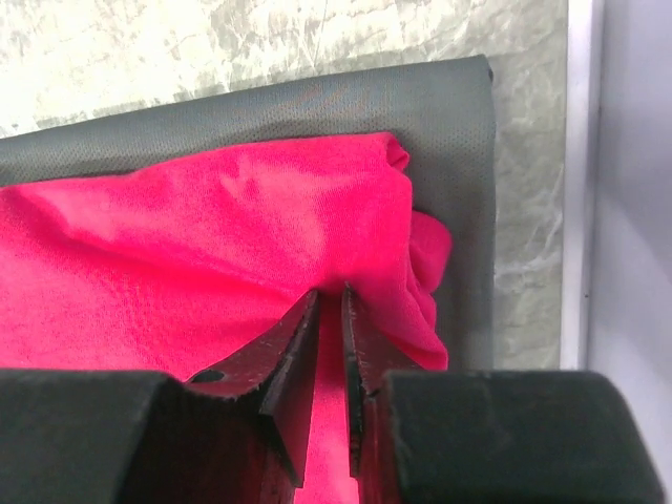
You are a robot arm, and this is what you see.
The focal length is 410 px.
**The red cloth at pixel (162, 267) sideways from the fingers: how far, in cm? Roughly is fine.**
left: 6

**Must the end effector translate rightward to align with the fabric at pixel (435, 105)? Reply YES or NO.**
YES

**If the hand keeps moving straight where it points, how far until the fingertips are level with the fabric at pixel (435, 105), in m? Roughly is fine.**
0.04

